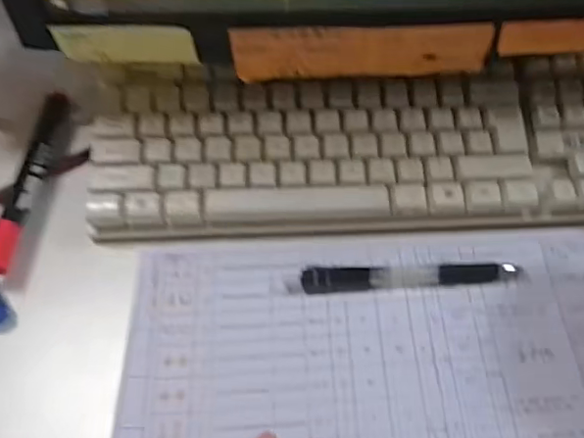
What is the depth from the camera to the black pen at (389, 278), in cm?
34.0
